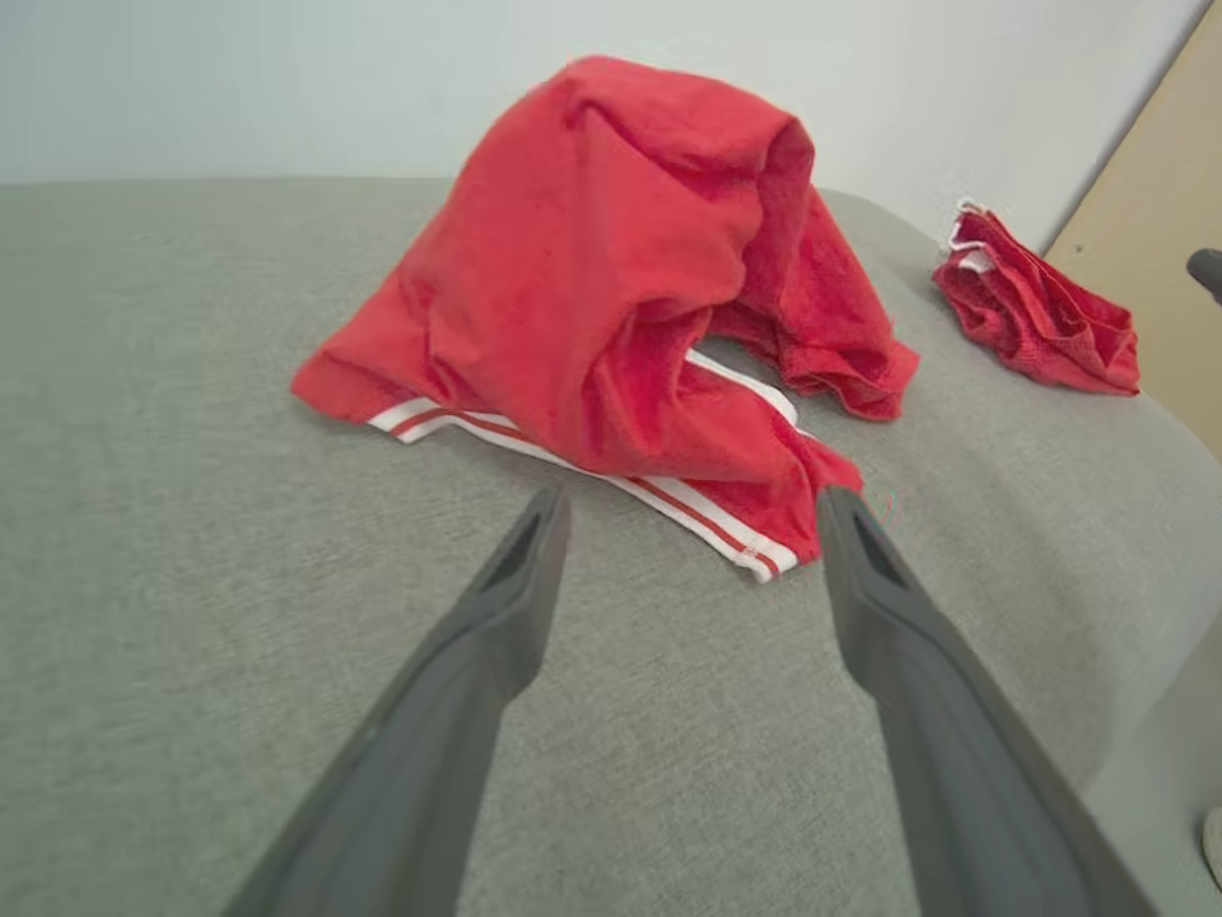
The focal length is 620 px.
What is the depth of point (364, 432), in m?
0.212
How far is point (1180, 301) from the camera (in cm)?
109.3
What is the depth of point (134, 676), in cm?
14.4
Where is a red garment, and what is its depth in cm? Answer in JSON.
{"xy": [629, 237], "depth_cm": 18.1}
